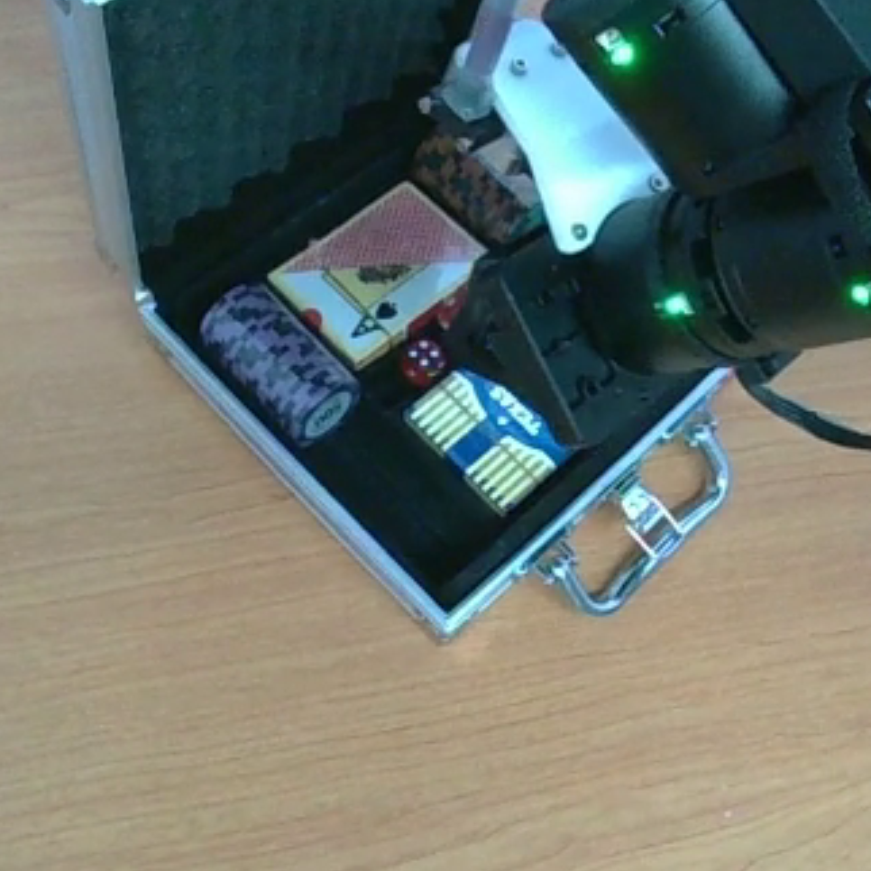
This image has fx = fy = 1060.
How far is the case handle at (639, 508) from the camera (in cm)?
48.1
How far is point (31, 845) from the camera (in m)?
0.405
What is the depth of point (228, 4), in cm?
37.1
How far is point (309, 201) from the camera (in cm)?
51.0
